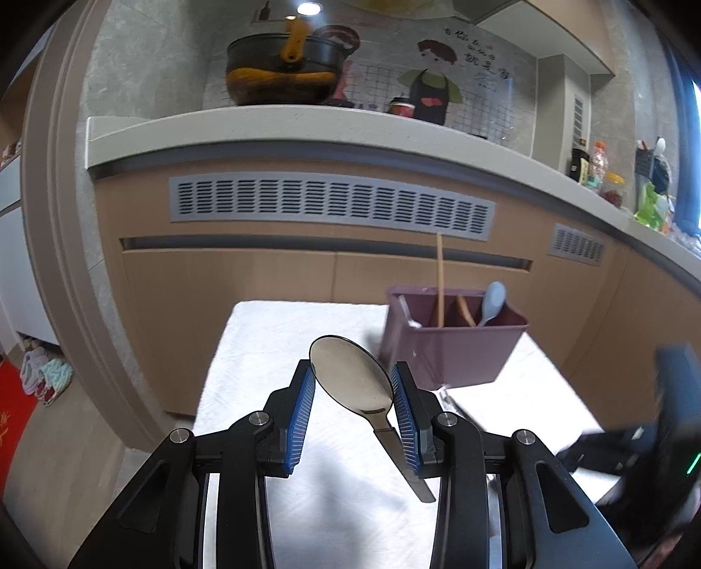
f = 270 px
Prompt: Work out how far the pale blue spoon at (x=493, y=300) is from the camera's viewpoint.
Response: 341 mm.

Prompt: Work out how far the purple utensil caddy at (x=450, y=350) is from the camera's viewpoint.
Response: 288 mm.

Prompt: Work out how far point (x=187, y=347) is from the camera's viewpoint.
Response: 510 mm.

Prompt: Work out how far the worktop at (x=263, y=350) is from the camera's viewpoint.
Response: 349 mm.

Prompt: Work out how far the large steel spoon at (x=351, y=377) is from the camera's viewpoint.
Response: 127 mm.

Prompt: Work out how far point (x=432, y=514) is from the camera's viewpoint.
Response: 179 mm.

